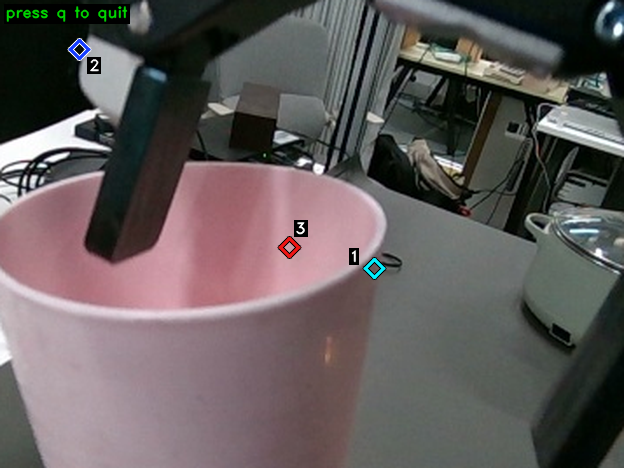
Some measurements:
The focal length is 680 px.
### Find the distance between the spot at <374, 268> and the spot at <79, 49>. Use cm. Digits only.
93.1

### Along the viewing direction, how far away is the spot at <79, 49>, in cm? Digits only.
93.7

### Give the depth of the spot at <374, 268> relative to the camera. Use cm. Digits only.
10.7

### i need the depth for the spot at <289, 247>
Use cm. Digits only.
14.9

